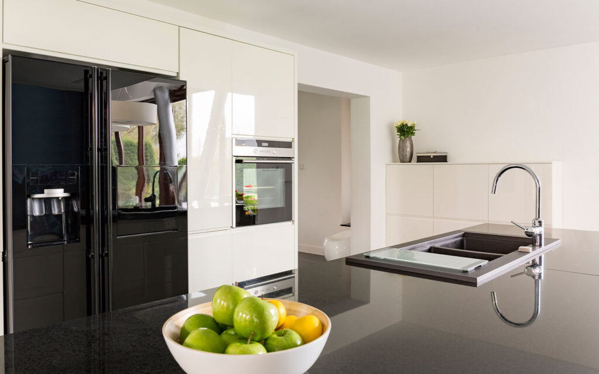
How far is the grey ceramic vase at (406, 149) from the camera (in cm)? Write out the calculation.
Edges: (405, 136), (405, 163)
Real span ≈ 31.1 cm
Span in the image = 163 - 136 = 27 px
Focal length ≈ 470 px
Depth = focal length × real span / span in the image = 470 × 31.1 / 27 = 541.4 cm
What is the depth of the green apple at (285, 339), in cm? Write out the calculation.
Edges: (263, 345), (301, 336)
Real span ≈ 5.9 cm
Span in the image = √((301 - 263)² + (345 - 336)²) = 39 px
Depth = focal length × real span / span in the image = 470 × 5.9 / 39 = 71.1 cm
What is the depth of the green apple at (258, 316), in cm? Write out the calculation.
Edges: (232, 318), (278, 318)
Real span ≈ 7.1 cm
Span in the image = 278 - 232 = 46 px
Depth = focal length × real span / span in the image = 470 × 7.1 / 46 = 72.5 cm
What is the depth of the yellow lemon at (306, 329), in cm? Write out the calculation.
Edges: (298, 317), (317, 338)
Real span ≈ 4.7 cm
Span in the image = √((317 - 298)² + (338 - 317)²) = 28 px
Depth = focal length × real span / span in the image = 470 × 4.7 / 28 = 78.9 cm
